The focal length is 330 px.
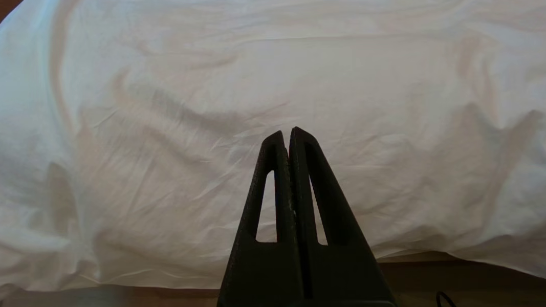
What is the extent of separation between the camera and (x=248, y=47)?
1.314 feet

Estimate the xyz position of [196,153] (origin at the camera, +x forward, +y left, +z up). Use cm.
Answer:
(35.8, 8.3, 0.0)

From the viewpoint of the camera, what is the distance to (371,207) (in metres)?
0.35

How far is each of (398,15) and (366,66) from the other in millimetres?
140

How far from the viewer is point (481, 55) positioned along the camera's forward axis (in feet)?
1.24

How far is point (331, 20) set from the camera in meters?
0.44

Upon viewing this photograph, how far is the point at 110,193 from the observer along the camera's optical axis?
0.35 metres

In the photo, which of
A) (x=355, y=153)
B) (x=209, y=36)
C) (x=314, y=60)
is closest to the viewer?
(x=355, y=153)

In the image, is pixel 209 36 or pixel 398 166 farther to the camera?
pixel 209 36

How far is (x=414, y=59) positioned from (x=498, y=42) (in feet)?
0.35

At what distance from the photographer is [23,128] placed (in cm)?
35.2

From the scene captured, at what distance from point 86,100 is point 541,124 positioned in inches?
18.33

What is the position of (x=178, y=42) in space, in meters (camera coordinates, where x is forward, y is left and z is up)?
(0.407, 0.116, 0.136)

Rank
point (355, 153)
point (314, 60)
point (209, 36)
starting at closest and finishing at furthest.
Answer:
1. point (355, 153)
2. point (314, 60)
3. point (209, 36)

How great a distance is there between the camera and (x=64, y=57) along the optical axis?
15.20 inches

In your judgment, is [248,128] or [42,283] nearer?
[248,128]

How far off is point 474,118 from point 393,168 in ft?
0.30

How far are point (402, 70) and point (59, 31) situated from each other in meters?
0.42

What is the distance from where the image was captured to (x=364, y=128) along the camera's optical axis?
1.123ft

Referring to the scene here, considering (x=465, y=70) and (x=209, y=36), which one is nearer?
(x=465, y=70)

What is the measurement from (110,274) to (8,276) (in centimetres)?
11.3

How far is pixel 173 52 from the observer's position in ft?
1.28

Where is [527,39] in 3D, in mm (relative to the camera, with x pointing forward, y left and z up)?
(387, -284, 127)
